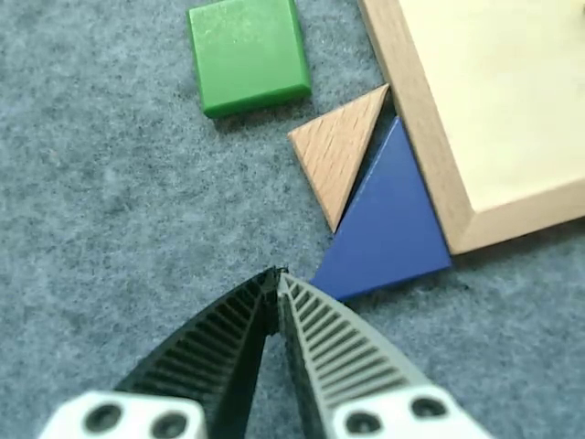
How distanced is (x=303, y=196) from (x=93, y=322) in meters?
0.081

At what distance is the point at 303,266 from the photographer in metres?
0.132

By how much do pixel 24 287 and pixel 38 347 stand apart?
0.021 meters

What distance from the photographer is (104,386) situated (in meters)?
0.136

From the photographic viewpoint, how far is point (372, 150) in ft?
0.429

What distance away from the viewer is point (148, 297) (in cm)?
13.7

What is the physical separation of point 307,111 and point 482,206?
0.061 metres

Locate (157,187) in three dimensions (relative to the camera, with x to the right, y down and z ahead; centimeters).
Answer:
(-4.5, -1.1, 13.9)

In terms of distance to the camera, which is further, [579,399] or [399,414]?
[579,399]

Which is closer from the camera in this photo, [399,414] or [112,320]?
[399,414]

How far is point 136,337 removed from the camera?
137 mm

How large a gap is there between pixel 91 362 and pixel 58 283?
0.094 ft

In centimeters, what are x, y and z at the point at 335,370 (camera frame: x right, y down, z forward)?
(0.9, 3.1, 8.6)

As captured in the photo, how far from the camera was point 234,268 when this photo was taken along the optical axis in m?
0.135

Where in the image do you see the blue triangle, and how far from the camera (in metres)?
(388, 230), 0.120 metres

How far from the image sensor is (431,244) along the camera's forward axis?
0.119 meters

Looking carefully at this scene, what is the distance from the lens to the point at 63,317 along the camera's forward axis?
0.458 feet
